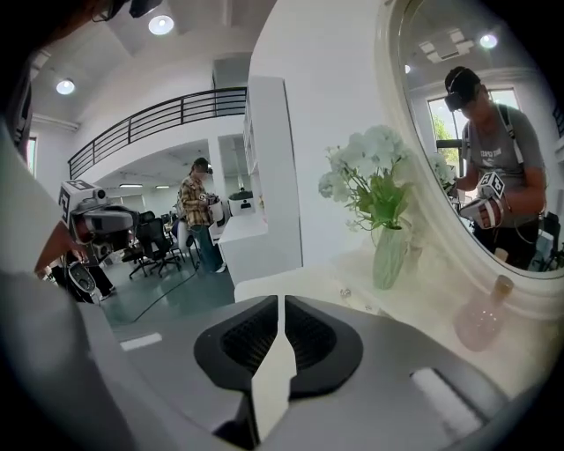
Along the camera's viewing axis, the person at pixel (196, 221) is 1.45 m out.
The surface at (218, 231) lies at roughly 1.61 m from the camera.
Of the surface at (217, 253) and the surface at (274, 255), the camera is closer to the surface at (274, 255).
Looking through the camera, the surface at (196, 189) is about 1.47 m away.
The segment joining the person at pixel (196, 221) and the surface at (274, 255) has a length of 1.10 m.
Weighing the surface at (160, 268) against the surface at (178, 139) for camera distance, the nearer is the surface at (160, 268).
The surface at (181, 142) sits 2.19 m from the camera.
